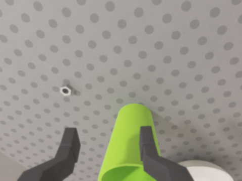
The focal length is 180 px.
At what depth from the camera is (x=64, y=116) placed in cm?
26.6

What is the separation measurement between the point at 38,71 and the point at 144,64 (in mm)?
128

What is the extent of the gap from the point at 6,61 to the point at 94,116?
12.9cm

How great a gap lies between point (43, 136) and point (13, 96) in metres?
0.081

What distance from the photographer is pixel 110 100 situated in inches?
9.49

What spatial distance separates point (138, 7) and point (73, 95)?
0.136 m

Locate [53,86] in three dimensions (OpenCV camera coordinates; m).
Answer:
(-0.086, -0.005, 0.237)

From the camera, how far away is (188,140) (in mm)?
272

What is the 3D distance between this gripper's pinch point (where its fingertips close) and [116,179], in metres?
0.099

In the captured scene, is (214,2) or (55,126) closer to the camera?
(214,2)

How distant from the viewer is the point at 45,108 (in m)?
0.260

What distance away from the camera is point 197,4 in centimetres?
16.7

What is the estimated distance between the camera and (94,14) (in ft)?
0.593

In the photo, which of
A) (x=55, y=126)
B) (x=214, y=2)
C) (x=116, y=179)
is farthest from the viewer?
(x=55, y=126)

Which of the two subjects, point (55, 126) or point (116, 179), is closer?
point (116, 179)

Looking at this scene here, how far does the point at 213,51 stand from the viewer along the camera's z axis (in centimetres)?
19.1

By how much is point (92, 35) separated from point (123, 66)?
47 millimetres

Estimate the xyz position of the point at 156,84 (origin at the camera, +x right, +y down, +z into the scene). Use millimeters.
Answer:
(43, -8, 220)

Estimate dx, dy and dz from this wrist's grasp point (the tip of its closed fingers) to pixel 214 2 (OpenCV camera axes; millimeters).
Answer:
(93, -112, 34)

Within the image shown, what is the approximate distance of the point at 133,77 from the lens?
8.57 inches

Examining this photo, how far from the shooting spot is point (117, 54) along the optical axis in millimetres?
203

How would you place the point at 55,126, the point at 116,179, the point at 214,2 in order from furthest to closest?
1. the point at 55,126
2. the point at 116,179
3. the point at 214,2

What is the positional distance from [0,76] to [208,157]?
1.055 feet

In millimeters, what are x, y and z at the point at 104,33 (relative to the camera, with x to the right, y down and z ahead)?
(-18, -59, 191)

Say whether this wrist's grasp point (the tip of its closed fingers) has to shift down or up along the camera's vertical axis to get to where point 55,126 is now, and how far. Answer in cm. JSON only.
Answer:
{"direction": "down", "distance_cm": 2.3}
